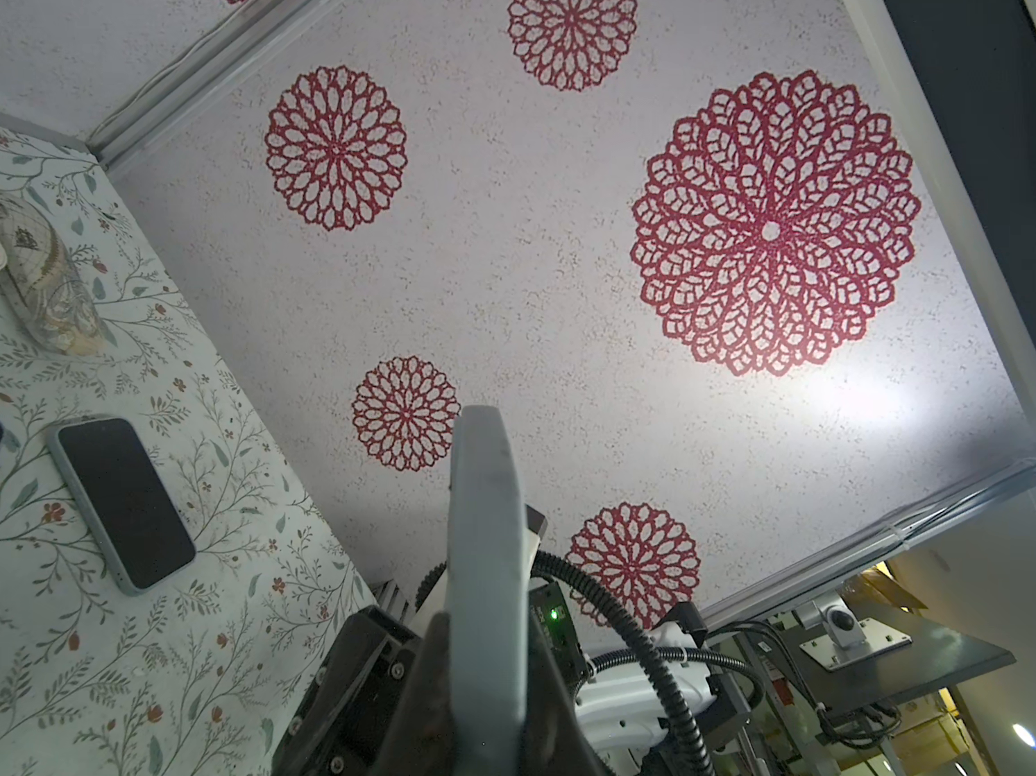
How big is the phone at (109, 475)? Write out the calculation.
Actual size: about 14.8 cm
Endpoints: (81, 420), (163, 578)
Size in pixels = sqrt((163 - 81)^2 + (578 - 420)^2) = 178 px
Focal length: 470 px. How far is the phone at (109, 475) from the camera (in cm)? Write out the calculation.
Depth = focal length * actual size / size in pixels = 470 * 14.8 / 178 = 39.1 cm
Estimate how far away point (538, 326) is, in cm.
68.5
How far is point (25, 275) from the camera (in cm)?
40.7
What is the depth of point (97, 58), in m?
0.554
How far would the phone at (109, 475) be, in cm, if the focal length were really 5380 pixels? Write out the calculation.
Depth = focal length * actual size / size in pixels = 5380 * 14.8 / 178 = 447.3 cm
